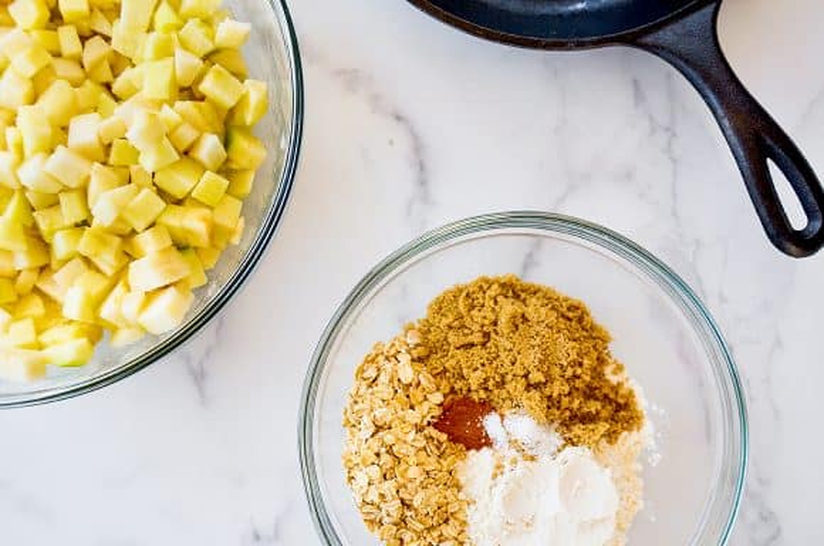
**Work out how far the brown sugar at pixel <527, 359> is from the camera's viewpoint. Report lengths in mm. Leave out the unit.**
542

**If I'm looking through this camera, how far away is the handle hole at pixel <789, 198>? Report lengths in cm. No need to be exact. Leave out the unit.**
59

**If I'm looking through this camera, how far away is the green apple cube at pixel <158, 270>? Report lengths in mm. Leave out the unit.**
522

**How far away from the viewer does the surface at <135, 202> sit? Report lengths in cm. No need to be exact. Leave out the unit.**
53

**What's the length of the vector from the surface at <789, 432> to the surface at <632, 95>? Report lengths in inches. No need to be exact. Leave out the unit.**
6

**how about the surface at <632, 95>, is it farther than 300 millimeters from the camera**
yes

